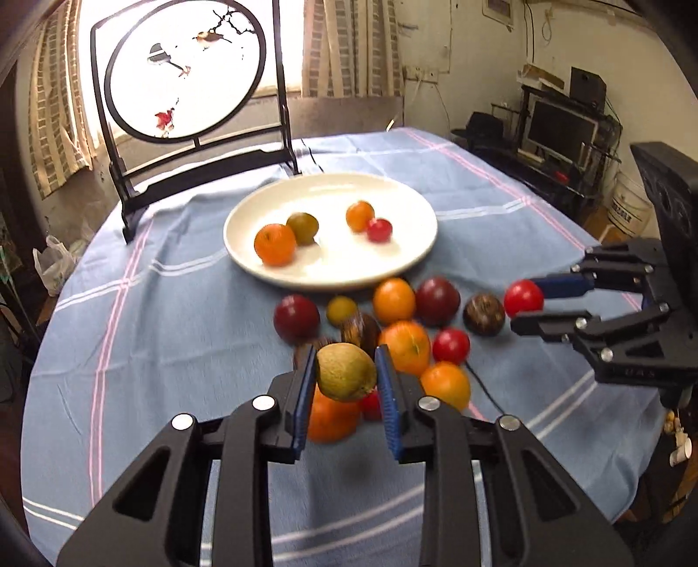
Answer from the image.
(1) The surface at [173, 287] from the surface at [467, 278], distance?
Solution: around 326mm
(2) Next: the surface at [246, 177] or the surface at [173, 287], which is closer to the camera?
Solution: the surface at [173, 287]
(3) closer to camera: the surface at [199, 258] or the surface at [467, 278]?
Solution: the surface at [467, 278]
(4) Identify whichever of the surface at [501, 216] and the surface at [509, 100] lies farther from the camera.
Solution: the surface at [509, 100]
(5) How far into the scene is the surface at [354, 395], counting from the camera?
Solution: around 103mm
